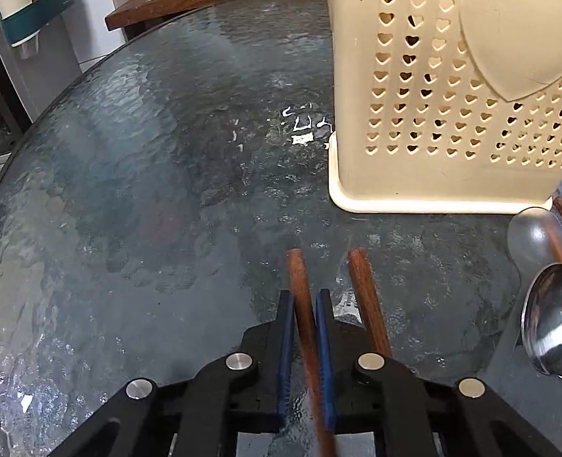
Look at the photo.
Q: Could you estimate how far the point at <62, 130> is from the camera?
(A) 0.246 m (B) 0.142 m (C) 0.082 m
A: A
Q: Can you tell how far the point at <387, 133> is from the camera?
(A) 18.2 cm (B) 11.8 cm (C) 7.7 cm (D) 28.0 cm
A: B
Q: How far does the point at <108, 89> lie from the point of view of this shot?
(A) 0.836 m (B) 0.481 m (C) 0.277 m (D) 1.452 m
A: C
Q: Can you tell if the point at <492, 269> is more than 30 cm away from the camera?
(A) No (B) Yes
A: A
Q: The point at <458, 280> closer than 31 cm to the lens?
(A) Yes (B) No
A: A
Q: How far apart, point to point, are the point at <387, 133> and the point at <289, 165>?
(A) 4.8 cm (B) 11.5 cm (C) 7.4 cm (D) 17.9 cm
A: C
